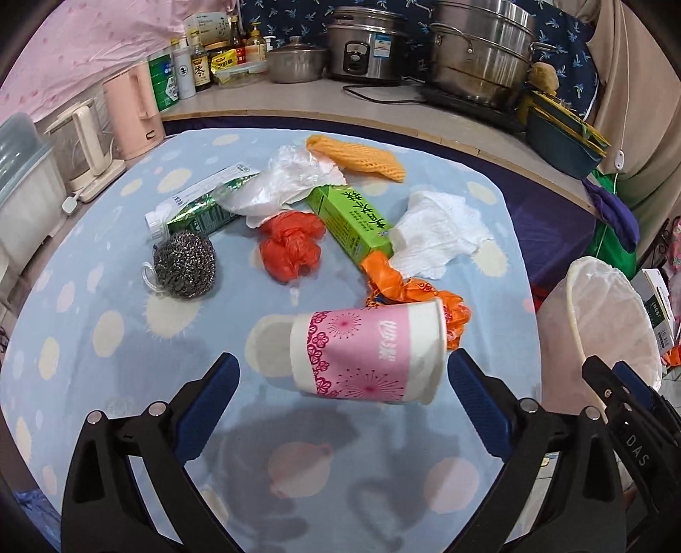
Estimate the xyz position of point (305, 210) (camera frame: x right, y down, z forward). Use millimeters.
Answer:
(-39, -72, 282)

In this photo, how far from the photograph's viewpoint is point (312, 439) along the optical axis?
0.151 meters

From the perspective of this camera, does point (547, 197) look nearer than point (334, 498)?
No

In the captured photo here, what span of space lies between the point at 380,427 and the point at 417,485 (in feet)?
0.176

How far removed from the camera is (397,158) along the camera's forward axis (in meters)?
0.370

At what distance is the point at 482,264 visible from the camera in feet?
0.837

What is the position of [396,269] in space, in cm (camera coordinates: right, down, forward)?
(4.7, -0.6, 22.1)

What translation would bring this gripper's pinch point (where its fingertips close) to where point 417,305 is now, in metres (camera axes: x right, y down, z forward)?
(0.041, -0.019, 0.005)

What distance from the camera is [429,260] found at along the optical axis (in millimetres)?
233

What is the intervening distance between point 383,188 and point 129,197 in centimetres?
38.5

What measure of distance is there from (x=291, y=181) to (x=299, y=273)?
9.2cm

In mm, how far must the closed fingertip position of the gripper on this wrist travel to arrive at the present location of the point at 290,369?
70

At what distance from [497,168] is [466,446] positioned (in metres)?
0.450

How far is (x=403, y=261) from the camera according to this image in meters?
0.219

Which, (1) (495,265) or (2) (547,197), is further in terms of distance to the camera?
(2) (547,197)

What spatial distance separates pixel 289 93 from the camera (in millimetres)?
522

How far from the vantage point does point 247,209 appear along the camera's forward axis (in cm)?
22.1

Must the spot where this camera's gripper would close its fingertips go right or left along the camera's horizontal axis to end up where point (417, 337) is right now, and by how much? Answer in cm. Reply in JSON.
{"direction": "right", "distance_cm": 3.9}

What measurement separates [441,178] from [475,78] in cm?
36.9

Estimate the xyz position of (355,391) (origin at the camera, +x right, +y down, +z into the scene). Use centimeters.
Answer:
(0.9, 7.2, 15.1)

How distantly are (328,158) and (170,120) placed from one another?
569 millimetres

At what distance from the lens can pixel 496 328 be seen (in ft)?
0.694

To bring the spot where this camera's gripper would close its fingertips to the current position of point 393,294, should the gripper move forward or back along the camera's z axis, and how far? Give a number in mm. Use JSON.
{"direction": "forward", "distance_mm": 67}

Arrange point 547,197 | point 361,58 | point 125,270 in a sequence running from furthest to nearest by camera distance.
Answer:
point 361,58
point 547,197
point 125,270

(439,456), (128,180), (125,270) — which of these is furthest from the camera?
(128,180)

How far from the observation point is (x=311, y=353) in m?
0.134

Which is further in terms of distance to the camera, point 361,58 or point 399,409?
point 361,58
